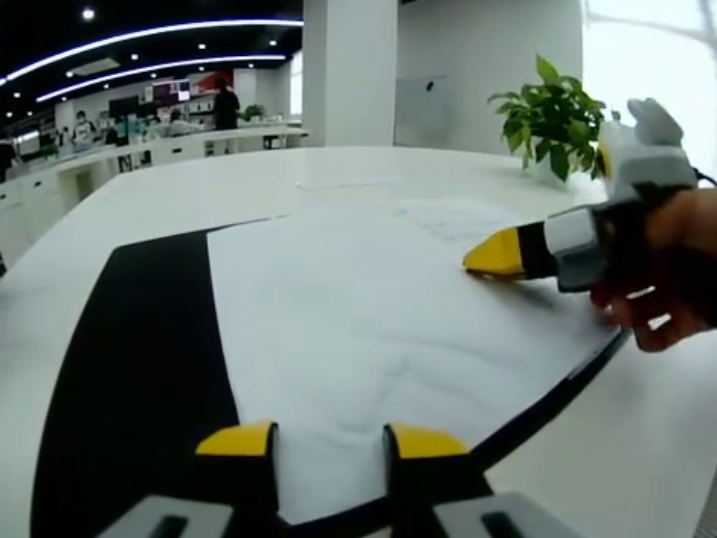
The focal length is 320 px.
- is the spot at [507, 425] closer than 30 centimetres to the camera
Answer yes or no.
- Yes
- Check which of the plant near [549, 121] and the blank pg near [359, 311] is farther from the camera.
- The plant
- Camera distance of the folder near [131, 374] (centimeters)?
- Approximately 13.4 centimetres
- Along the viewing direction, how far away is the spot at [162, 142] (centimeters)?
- Approximately 181.0 centimetres
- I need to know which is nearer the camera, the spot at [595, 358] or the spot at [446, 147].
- The spot at [595, 358]
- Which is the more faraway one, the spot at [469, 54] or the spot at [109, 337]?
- The spot at [469, 54]
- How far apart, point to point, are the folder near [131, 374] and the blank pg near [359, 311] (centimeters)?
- Approximately 13.8 centimetres
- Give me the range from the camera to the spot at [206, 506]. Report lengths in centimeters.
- Approximately 5.1 centimetres
